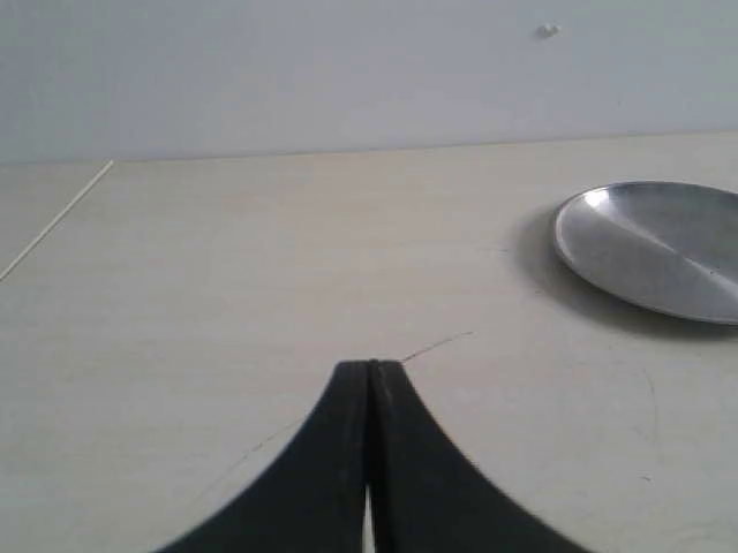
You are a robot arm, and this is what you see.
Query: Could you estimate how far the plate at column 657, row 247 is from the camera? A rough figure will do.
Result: 472 mm
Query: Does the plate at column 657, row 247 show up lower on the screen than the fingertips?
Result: no
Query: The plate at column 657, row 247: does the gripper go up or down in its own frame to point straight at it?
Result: down
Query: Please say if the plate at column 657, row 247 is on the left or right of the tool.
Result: right
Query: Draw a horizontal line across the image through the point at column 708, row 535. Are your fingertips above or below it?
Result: above
